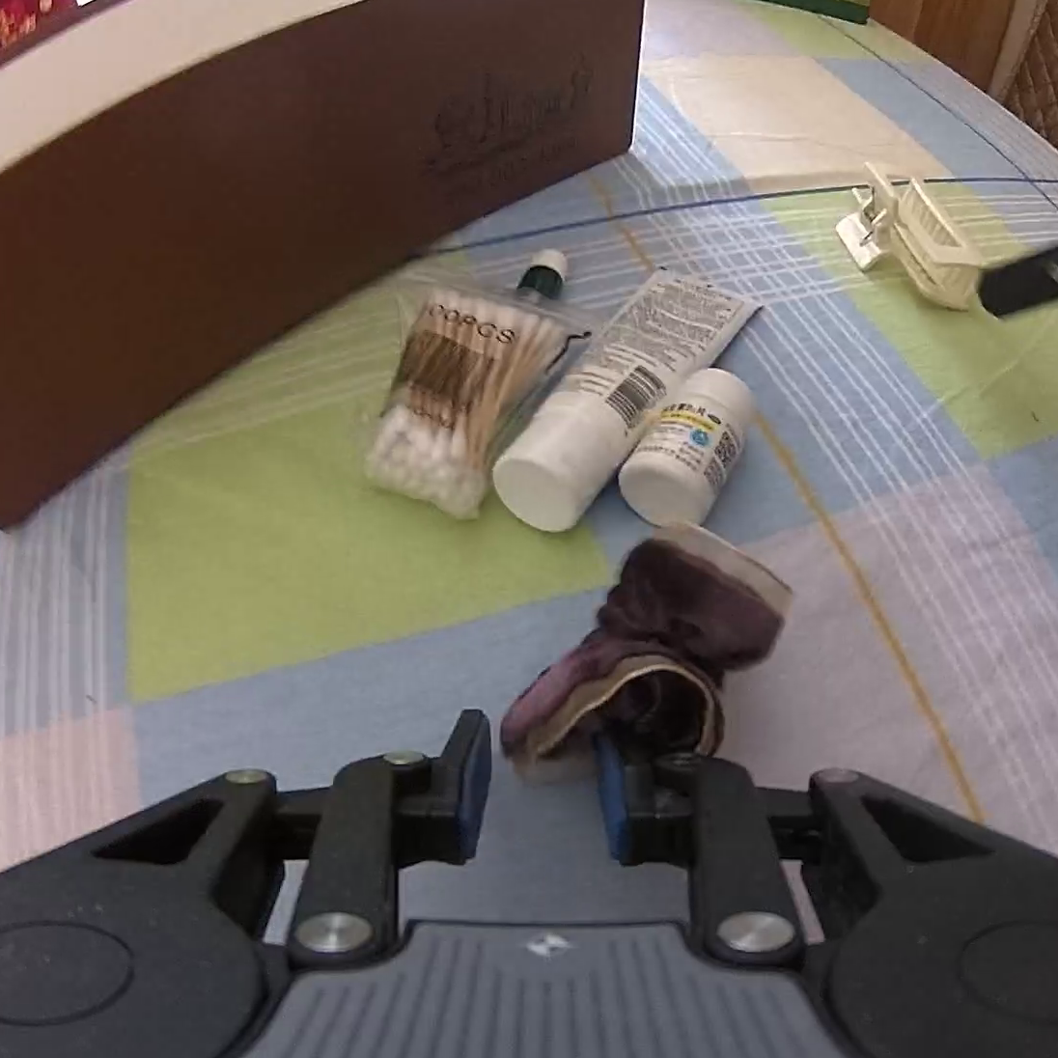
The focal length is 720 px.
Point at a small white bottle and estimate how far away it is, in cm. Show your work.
Location: (687, 446)
Edges: (652, 426), (731, 471)
Span in pixels = √((731 − 652)² + (471 − 426)²) = 91 px
Real span ≈ 2.6 cm
Depth = focal length × real span / span in pixels = 720 × 2.6 / 91 = 20.6 cm
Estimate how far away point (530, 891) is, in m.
0.163
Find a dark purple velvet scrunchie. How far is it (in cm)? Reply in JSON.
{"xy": [663, 639], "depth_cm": 13.7}
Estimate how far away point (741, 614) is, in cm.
13.4
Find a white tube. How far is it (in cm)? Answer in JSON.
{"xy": [620, 383], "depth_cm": 21.5}
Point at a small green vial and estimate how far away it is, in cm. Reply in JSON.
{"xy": [544, 279], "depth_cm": 26.4}
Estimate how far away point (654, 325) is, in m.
0.247
